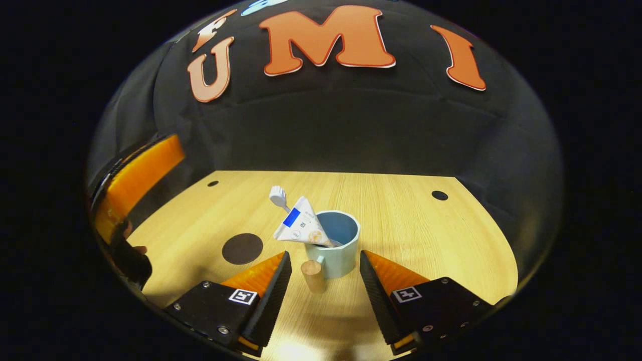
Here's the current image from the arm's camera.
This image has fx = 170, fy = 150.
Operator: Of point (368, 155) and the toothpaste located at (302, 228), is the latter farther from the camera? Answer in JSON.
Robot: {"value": false}
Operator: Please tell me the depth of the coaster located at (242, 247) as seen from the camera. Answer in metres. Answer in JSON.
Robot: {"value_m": 0.290}
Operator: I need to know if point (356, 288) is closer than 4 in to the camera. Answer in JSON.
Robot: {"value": false}
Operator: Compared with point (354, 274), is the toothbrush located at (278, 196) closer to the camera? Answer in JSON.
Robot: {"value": true}
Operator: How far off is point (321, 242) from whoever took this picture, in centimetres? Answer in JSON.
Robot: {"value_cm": 15.1}
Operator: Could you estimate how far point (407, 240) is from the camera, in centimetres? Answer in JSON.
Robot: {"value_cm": 27.0}
